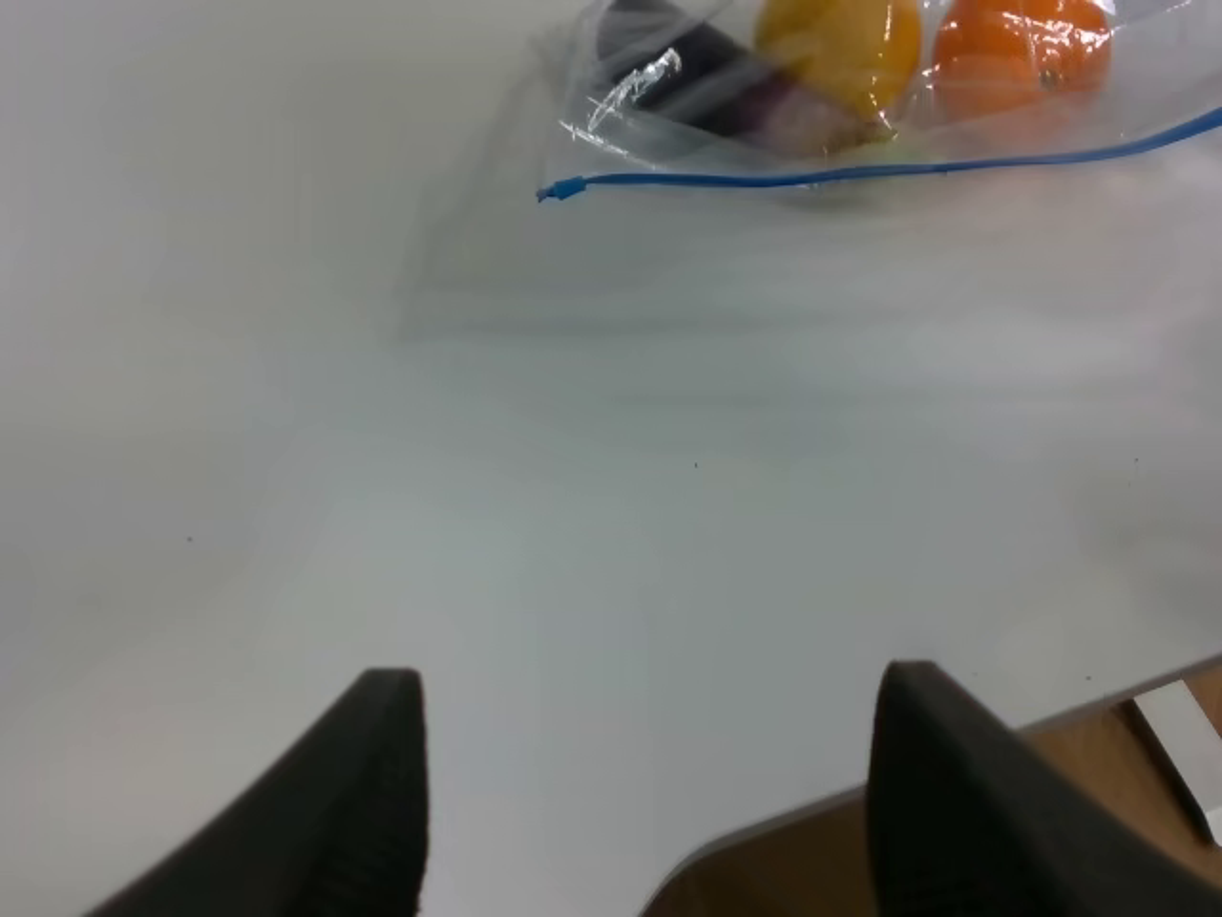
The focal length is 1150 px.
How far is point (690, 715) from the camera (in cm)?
39.3
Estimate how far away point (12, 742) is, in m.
0.374
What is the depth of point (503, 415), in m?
0.459
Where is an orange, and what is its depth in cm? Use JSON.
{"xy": [1007, 56], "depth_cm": 51.3}
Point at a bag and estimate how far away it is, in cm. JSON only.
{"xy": [736, 94], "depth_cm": 53.2}
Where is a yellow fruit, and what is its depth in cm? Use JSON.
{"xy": [850, 48], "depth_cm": 51.0}
